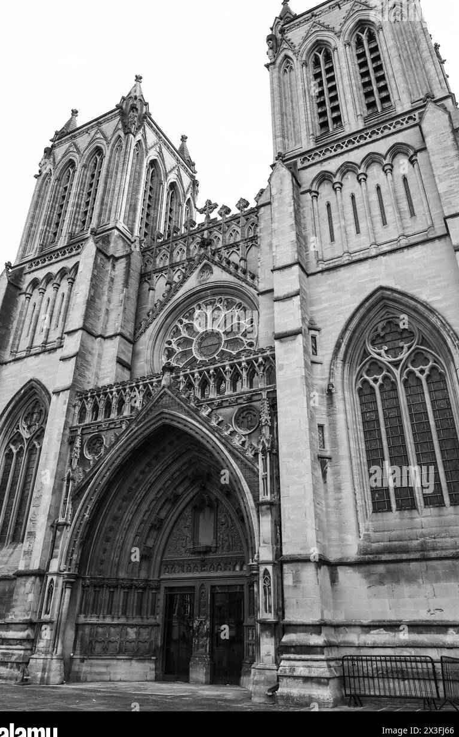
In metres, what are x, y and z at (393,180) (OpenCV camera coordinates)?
(5.54, -6.34, 18.08)

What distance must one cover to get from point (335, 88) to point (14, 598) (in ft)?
74.9

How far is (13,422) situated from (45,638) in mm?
9182

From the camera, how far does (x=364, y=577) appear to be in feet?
42.2

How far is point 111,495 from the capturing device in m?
17.1

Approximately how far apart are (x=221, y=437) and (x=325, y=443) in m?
2.86

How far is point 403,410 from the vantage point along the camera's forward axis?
47.2 ft

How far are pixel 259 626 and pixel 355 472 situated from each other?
440 cm

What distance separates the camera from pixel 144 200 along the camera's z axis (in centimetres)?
2901

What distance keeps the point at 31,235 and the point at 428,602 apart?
25300mm

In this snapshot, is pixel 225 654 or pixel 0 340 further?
pixel 0 340

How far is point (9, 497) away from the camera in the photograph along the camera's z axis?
2029cm

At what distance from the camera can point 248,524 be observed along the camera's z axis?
45.8ft

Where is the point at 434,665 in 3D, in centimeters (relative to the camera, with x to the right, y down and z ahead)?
(377, 545, 1017)

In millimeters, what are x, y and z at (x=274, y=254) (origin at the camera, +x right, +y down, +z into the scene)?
(1496, -3825, 17952)

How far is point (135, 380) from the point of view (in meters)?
18.2

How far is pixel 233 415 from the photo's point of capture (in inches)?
614

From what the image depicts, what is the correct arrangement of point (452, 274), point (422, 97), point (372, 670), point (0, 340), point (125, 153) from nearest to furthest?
point (372, 670), point (452, 274), point (422, 97), point (0, 340), point (125, 153)

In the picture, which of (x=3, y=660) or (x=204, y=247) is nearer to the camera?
(x=3, y=660)

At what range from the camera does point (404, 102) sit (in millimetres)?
19596

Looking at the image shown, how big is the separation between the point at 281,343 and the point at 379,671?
27.3ft

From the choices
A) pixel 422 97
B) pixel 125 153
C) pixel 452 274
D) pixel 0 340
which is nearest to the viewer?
pixel 452 274

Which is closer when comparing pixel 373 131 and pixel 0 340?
pixel 373 131
